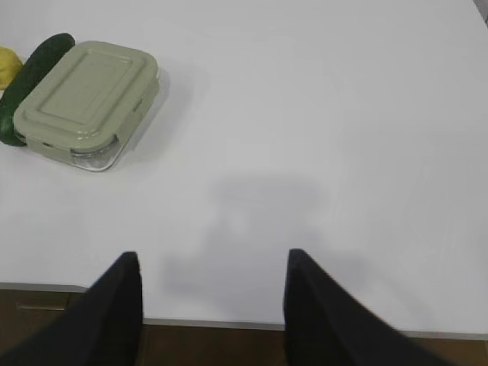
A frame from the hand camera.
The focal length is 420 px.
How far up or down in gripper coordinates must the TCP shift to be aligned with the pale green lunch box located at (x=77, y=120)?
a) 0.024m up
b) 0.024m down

b) 0.024m down

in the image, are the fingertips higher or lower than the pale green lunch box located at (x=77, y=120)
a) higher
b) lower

b) lower

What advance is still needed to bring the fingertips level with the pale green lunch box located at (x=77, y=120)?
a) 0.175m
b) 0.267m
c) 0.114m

b) 0.267m

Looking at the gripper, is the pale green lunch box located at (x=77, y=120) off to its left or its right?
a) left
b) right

a) left

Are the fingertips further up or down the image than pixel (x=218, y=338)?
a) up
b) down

a) up

